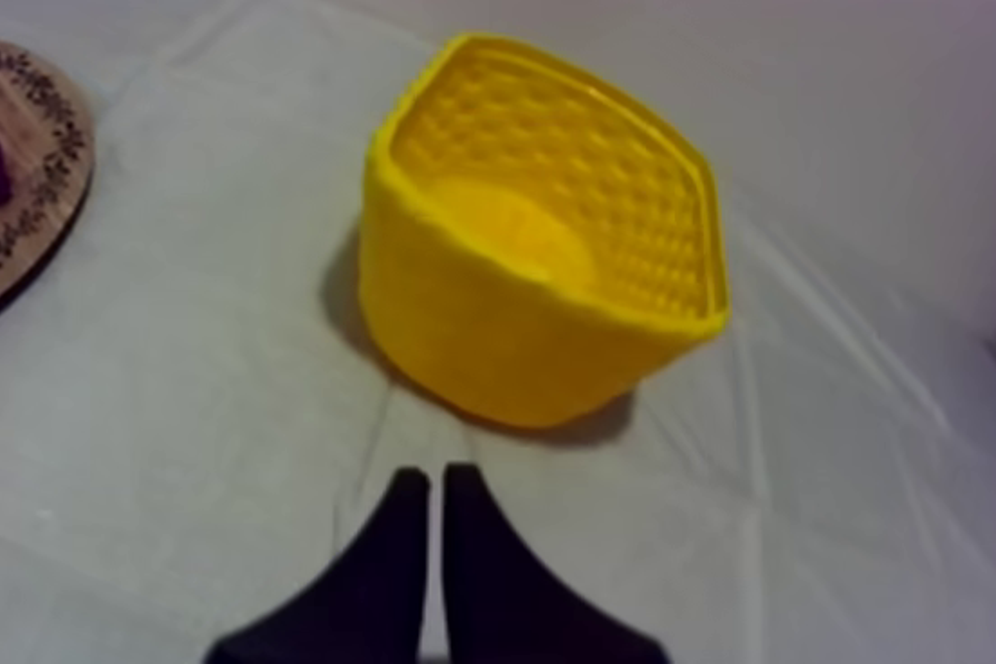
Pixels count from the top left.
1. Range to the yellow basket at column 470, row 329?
11.6 in
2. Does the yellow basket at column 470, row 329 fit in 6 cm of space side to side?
No
